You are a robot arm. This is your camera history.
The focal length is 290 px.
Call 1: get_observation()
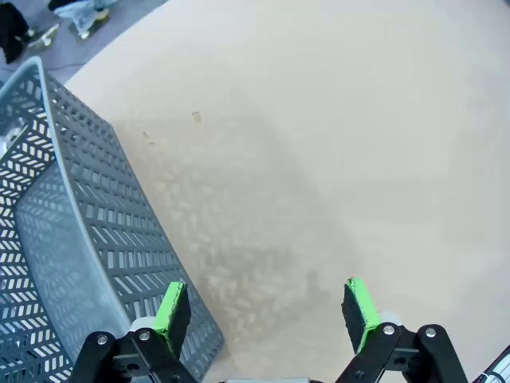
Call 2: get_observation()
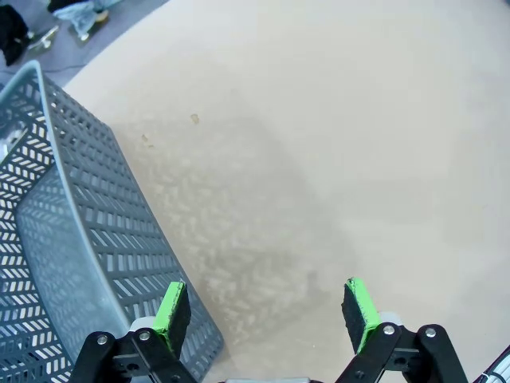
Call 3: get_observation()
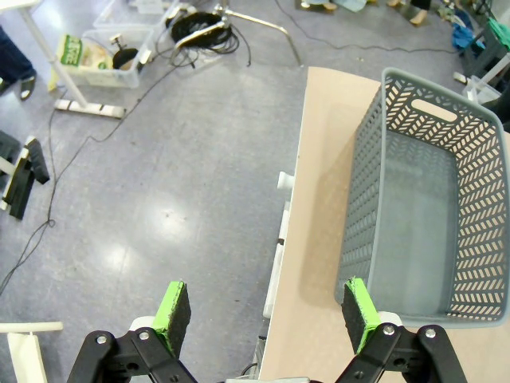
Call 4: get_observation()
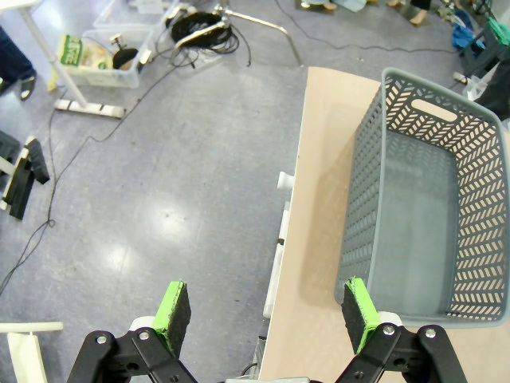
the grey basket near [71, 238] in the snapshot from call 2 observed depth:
277mm.
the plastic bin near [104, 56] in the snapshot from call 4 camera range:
1460mm.
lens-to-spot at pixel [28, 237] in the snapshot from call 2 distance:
290mm.
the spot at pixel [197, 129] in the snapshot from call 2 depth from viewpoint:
279mm.
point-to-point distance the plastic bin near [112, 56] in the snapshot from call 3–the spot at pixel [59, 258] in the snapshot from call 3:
1205mm.
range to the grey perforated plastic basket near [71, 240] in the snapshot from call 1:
274mm.
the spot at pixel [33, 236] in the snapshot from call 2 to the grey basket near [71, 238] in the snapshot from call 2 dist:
77mm.
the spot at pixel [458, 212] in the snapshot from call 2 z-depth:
226mm.
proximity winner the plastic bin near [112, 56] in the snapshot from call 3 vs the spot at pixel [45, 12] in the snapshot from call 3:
The plastic bin near [112, 56] in the snapshot from call 3.
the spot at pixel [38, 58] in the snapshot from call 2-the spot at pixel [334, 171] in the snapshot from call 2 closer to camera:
The spot at pixel [334, 171] in the snapshot from call 2.
